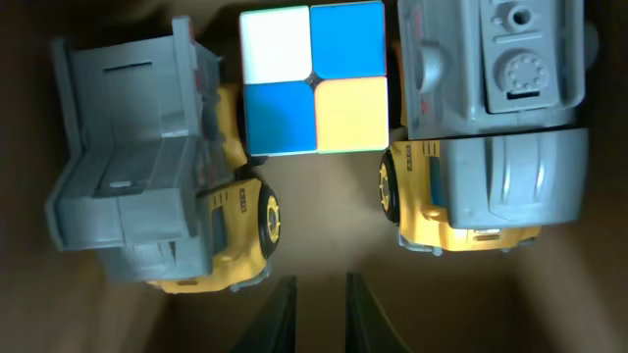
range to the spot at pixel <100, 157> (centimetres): 10.3
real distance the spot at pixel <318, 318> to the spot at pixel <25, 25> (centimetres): 17.1
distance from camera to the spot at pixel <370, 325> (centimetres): 6.4
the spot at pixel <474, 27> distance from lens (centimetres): 8.9
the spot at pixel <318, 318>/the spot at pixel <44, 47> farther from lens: spot at pixel <318, 318>
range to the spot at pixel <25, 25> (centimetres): 9.7
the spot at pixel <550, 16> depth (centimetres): 8.5
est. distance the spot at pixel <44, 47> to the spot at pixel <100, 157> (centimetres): 3.9
